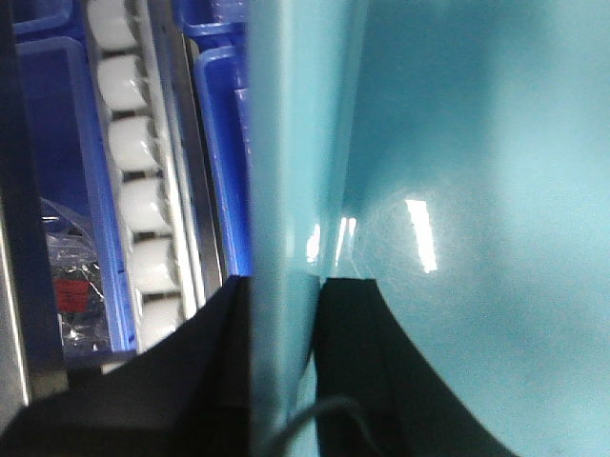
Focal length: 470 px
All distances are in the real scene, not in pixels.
How far is the spot at pixel (274, 87) to the spot at pixel (328, 294)?

48 mm

How far is the spot at pixel (24, 157) to the spot at pixel (421, 370)?

232 mm

How far is the spot at pixel (567, 273) to the spot at pixel (391, 307)?

69 mm

The spot at pixel (391, 307) — depth?

201 mm

what depth is the spot at pixel (567, 273) at

186 mm

Camera-wise, the spot at pixel (421, 370) or the spot at pixel (274, 87), which is closer?

the spot at pixel (421, 370)

Need depth of the spot at pixel (551, 297) from the camera.

188 mm

